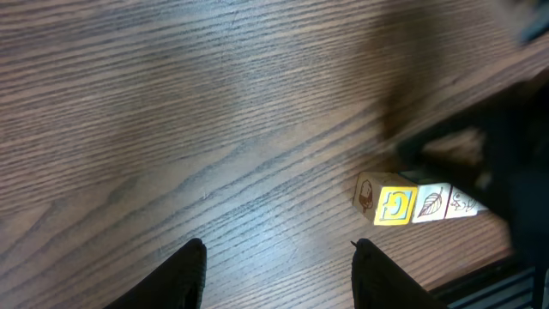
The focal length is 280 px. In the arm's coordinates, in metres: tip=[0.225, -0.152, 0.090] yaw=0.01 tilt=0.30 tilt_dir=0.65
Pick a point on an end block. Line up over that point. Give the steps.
End block: at (390, 204)
Where the gripper would land: (238, 163)
Offset right in the image ≈ 0.102 m
Offset up in the image ≈ -0.027 m
Image right, in the arm's axes = (cos(yaw), sin(yaw)) = (cos(0.01), sin(0.01)) = (1.000, 0.010)
Image up, in the arm's axes = (-sin(yaw), cos(yaw)) = (-0.010, 1.000)
Move = offset right × image right + offset up × image up = 0.102 × (1.000, 0.010) + (-0.027) × (-0.010, 1.000) = (0.102, -0.026) m
Target = tip + move = (0.225, -0.152) + (0.102, -0.026) = (0.327, -0.178) m
Distance to move = √(0.102² + (-0.026)²) = 0.105 m
Lined up to begin with (within 0.02 m)? 0.105 ≥ 0.02, so no
